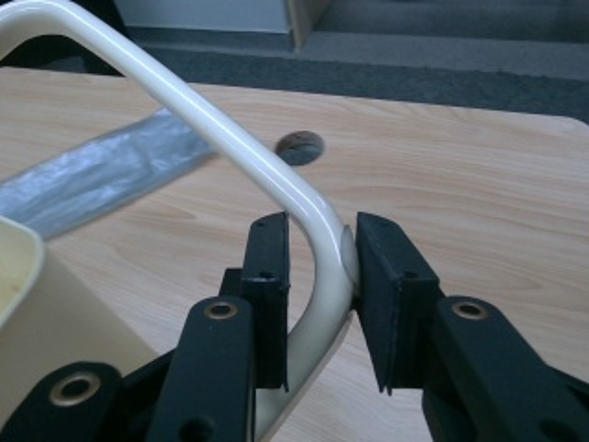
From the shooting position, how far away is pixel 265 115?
43.0 centimetres

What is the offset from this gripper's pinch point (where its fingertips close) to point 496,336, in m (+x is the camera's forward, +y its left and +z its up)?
(-0.050, -0.025, -0.011)

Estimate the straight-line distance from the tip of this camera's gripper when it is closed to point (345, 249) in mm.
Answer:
17

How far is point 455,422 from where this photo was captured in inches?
2.56

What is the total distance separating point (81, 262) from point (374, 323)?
335 mm

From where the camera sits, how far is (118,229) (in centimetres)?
36.6

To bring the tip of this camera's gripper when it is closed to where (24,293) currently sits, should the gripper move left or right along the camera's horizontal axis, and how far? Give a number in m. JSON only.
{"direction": "left", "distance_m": 0.116}

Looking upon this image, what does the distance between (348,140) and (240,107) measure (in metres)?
0.137

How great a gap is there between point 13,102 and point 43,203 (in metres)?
0.247

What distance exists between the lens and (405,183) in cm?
34.4

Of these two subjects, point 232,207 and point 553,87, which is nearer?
point 232,207

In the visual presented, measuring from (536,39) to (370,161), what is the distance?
1.374 meters

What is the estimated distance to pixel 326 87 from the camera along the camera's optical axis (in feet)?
4.634

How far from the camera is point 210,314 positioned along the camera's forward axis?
0.068 metres

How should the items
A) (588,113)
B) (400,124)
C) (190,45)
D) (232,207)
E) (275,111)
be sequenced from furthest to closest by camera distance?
(190,45), (588,113), (275,111), (400,124), (232,207)

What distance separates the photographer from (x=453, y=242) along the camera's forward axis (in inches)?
11.95

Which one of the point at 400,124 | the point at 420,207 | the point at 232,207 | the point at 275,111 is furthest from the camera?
the point at 275,111

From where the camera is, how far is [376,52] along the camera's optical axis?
58.26 inches

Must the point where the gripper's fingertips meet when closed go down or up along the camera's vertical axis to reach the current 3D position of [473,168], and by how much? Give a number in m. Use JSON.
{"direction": "up", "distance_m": 0.051}

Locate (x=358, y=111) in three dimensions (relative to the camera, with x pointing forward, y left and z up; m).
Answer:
(0.408, -0.065, 0.112)

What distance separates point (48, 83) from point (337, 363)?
552 millimetres

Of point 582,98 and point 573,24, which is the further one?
point 573,24

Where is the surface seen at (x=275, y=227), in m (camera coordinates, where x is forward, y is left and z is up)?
(0.095, 0.005, -0.002)

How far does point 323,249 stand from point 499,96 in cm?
135.6

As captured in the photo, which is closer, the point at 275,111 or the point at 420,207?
the point at 420,207

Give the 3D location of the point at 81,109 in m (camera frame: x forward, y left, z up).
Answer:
(0.498, 0.269, 0.141)

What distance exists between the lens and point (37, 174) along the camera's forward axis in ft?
1.370
